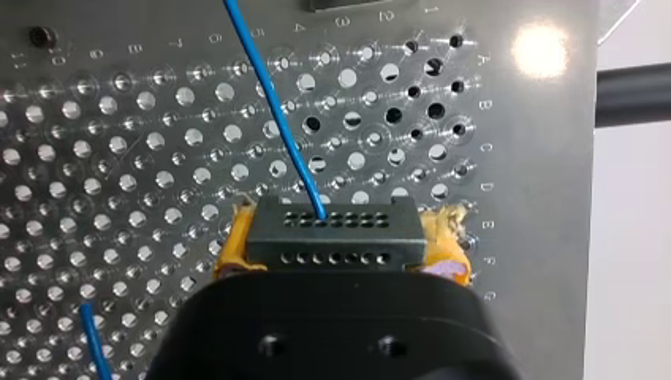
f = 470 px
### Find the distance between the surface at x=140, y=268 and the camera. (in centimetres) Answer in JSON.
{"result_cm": 26.5}

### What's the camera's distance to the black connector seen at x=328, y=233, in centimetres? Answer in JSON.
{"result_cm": 11.7}

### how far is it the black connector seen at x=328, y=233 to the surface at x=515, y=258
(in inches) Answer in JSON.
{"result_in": 6.4}

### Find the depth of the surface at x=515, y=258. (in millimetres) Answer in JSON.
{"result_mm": 246}

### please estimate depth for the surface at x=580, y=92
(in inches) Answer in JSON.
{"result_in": 8.6}

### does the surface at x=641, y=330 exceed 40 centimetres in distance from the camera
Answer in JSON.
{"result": false}

